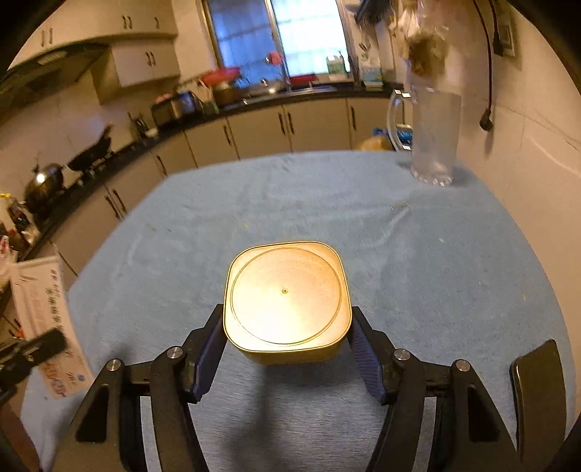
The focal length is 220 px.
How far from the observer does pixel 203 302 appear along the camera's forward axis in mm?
198

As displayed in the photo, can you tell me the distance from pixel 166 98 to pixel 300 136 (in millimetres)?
982

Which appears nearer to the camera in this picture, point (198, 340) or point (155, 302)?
point (198, 340)

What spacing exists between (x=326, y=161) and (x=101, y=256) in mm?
461

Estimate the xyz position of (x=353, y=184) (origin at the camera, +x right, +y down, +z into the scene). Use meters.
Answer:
(0.099, -0.097, 0.309)

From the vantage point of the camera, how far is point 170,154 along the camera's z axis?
3.926 ft

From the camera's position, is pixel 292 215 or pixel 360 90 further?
pixel 360 90

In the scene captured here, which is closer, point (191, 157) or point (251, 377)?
point (251, 377)

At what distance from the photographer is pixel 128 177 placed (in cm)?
90.2

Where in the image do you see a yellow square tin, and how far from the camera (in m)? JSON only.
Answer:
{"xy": [286, 294], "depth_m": 0.108}

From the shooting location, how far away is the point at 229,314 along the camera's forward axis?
4.12 inches

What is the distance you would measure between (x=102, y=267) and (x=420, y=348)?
1.419 feet

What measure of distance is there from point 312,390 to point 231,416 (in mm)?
61

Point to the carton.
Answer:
[43,301]

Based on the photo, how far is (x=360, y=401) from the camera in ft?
0.38

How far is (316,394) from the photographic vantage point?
125mm

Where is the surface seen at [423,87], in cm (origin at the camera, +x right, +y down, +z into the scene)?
(19.8, -23.6, 20.9)

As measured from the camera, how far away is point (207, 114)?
123.3 centimetres

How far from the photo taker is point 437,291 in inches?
6.30
